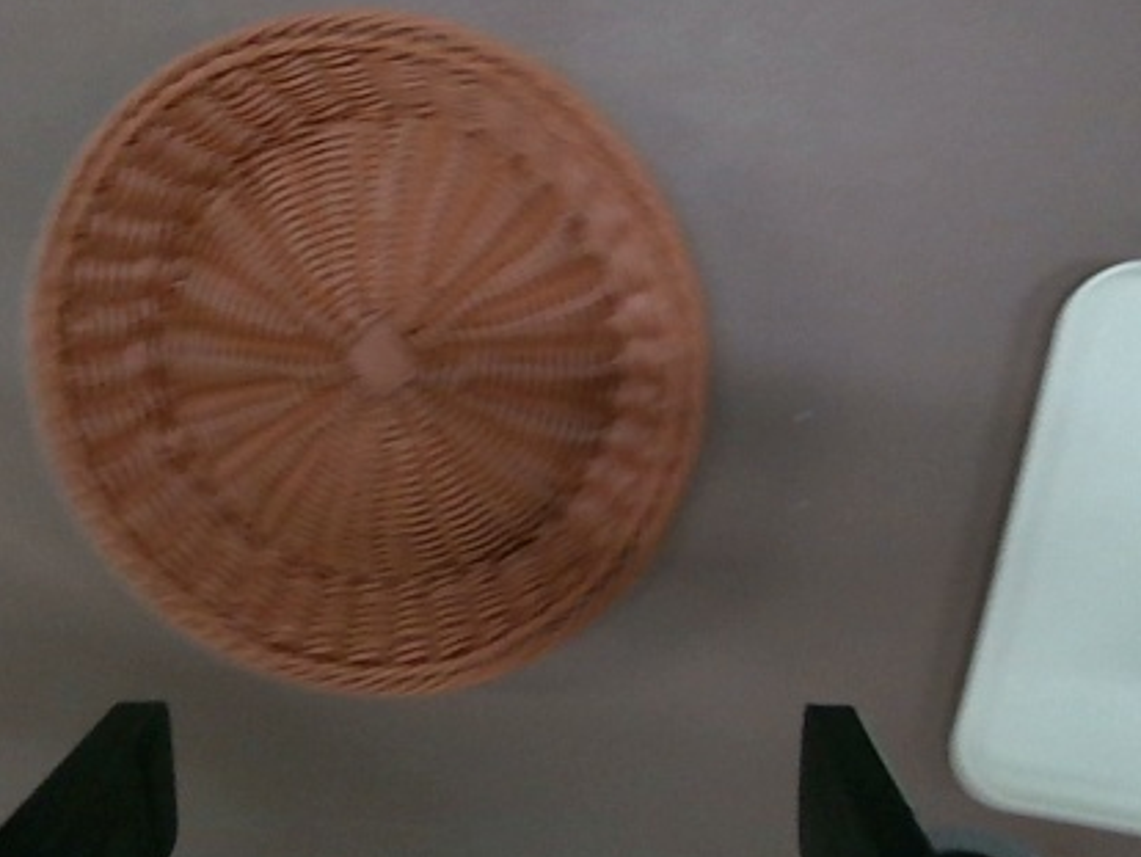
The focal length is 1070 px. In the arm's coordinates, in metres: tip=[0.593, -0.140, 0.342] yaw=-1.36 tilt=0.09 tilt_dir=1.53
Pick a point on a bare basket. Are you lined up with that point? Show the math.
Bare basket: pixel (365, 354)
Where the gripper would land: (609, 391)
Offset right in the image ≈ -0.114 m
Offset up in the image ≈ 0.016 m
Image right, in the arm's axes = (cos(yaw), sin(yaw)) = (cos(-1.36), sin(-1.36)) = (0.209, -0.978)
Image up, in the arm's axes = (-sin(yaw), cos(yaw)) = (0.978, 0.209)
Move = offset right × image right + offset up × image up = -0.114 × (0.209, -0.978) + 0.016 × (0.978, 0.209) = (-0.008, 0.115) m
Target = tip + move = (0.593, -0.140) + (-0.008, 0.115) = (0.585, -0.025) m
Distance to move = √((-0.008)² + 0.115²) = 0.115 m
Lined up (within 0.02 m)? 0.115 ≥ 0.02, so no
